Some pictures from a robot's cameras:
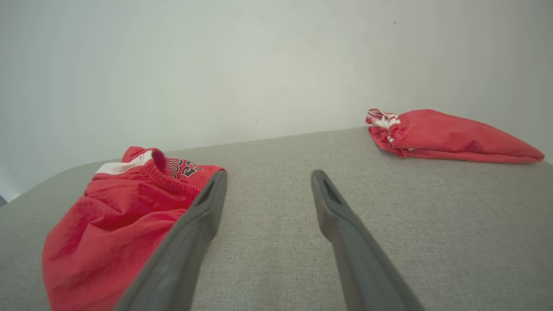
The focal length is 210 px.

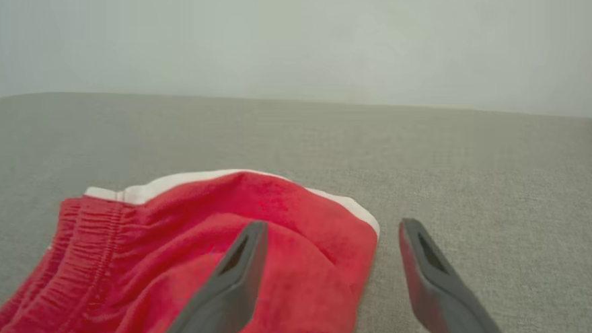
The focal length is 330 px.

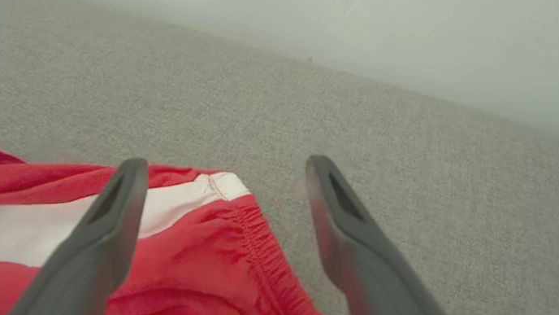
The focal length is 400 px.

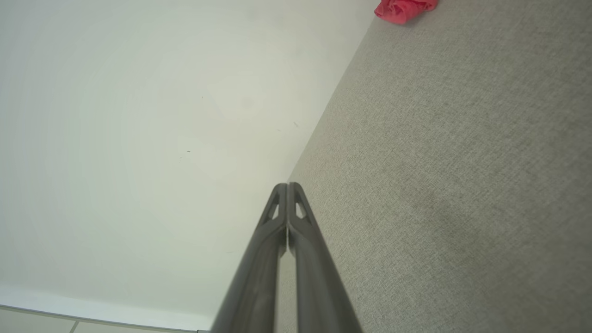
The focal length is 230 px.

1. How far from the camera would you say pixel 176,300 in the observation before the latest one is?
roughly 15.7 centimeters
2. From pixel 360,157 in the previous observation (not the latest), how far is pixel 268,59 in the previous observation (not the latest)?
roughly 14.6 centimeters
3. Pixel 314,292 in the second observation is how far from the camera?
roughly 12.9 centimeters
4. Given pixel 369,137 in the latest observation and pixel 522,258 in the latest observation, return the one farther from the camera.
pixel 369,137 in the latest observation
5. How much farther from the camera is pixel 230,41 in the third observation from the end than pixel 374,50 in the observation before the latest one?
9.1 centimeters
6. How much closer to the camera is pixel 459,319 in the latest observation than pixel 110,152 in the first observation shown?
61.7 centimeters
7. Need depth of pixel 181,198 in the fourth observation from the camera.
roughly 70.4 centimeters
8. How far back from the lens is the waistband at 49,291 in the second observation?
roughly 13.7 centimeters
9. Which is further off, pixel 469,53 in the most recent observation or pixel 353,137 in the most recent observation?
pixel 353,137 in the most recent observation
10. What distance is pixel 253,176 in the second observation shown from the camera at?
roughly 18.1 centimeters
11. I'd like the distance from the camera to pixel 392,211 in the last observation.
roughly 20.7 centimeters
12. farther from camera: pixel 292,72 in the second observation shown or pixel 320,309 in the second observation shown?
pixel 292,72 in the second observation shown
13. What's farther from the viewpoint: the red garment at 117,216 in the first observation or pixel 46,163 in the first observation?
pixel 46,163 in the first observation
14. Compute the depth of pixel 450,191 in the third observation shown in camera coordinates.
roughly 26.6 centimeters
